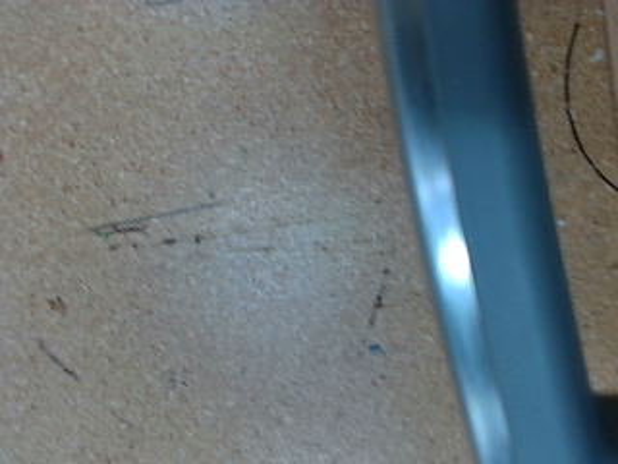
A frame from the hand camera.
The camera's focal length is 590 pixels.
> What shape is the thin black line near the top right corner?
It is a curved arc.
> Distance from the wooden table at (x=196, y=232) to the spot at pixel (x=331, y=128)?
approximately 7.5 centimeters
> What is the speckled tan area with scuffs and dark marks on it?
It is a worn, flat surface that looks like particleboard or a similar wood-based board.
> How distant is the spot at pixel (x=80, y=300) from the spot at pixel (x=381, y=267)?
approximately 13.6 centimeters
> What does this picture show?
It shows a close-up of a speckled tan surface with scuffs and dark marks, crossed on the right by a shiny blue-grey band, with a thin dark curved line beyond it.
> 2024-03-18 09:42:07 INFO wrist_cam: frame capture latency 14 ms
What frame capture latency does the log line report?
The log line reports a frame capture latency of 14 ms.
